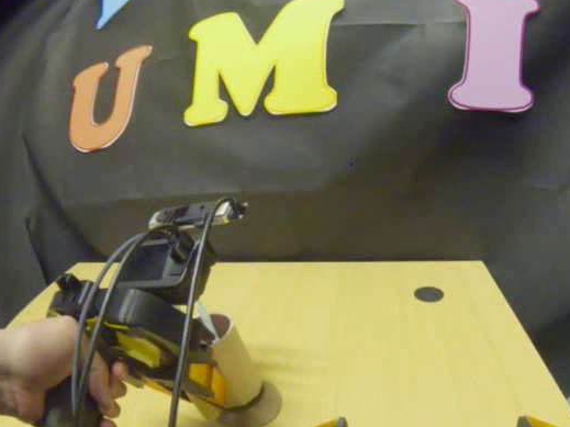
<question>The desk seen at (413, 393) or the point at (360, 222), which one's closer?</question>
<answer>the desk seen at (413, 393)</answer>
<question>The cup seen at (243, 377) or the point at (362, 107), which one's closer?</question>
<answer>the cup seen at (243, 377)</answer>
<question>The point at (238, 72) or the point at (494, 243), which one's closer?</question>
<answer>the point at (494, 243)</answer>
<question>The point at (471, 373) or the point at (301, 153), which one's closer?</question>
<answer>the point at (471, 373)</answer>
